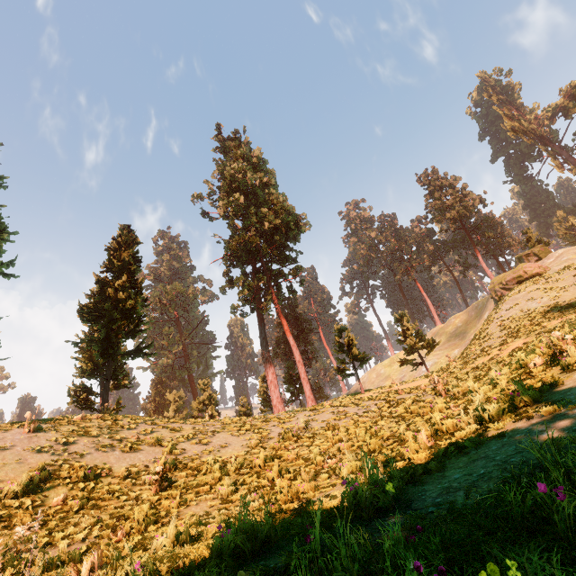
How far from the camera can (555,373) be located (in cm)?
601

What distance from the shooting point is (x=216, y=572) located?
2518mm

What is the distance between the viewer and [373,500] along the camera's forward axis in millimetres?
3178

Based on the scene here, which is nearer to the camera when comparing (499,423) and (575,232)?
(499,423)

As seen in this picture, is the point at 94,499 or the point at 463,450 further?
the point at 94,499

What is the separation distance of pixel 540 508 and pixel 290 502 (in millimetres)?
5020

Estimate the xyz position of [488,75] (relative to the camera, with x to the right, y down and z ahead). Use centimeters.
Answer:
(5458, -5802, 7850)

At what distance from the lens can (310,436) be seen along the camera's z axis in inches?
456

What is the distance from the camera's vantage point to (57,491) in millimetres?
8156

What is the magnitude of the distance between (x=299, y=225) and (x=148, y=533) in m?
35.4

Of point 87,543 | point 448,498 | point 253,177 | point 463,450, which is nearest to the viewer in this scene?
point 448,498

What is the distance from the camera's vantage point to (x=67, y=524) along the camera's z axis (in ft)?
22.6

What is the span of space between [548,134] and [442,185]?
32118mm

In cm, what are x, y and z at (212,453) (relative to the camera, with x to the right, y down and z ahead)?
(-291, 639, 1115)

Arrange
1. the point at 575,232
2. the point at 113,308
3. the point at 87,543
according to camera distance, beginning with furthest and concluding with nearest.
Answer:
the point at 575,232 > the point at 113,308 > the point at 87,543

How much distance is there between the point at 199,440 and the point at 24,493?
5837 mm

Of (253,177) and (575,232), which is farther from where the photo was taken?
(575,232)

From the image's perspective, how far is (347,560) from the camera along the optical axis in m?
1.89

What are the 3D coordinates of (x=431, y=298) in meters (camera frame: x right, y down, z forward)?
(39.28, 2.83, 78.81)

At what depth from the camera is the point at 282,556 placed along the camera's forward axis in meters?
2.67

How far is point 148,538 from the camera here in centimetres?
557

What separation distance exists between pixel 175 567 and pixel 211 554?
1.37ft

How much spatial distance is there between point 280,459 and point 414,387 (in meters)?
11.9
